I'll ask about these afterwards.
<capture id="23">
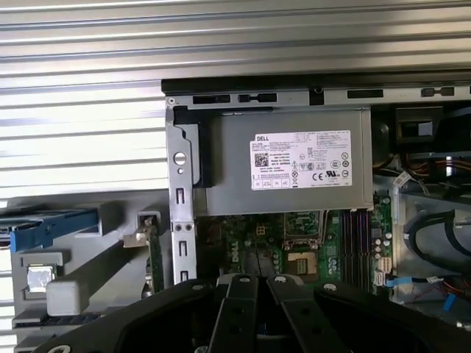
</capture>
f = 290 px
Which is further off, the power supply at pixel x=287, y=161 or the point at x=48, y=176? The point at x=48, y=176.
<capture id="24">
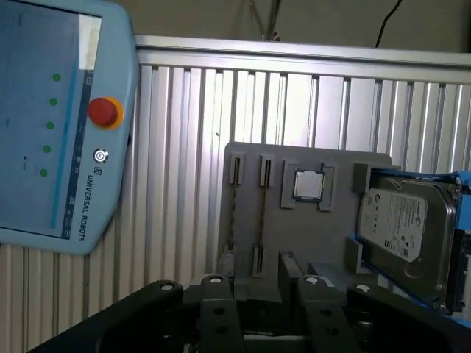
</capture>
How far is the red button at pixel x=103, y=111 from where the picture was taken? 0.307 metres.
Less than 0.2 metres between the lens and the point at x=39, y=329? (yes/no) No.
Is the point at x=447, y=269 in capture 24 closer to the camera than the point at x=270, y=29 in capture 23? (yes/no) Yes.
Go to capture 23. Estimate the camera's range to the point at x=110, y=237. 0.374 metres.
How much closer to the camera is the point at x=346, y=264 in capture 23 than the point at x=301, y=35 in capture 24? 0.678 metres.
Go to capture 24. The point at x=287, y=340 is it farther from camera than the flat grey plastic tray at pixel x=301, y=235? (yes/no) No.
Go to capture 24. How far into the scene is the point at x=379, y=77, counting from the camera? 0.355 metres.
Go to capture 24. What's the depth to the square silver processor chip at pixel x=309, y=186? 0.347 metres.
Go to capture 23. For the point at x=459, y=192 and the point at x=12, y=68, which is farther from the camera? The point at x=12, y=68.
